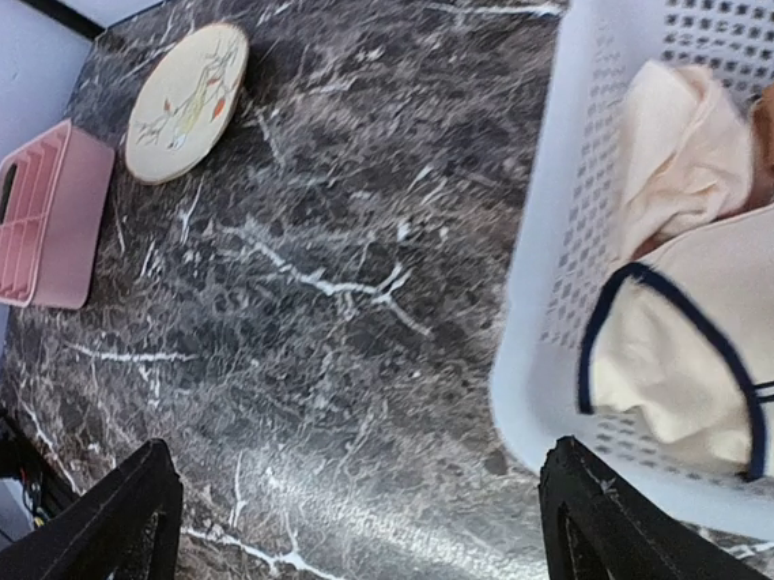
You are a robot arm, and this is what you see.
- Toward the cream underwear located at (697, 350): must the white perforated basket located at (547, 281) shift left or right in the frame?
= right
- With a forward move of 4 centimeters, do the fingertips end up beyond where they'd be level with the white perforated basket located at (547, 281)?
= No
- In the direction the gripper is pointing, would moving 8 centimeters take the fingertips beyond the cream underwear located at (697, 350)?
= Yes
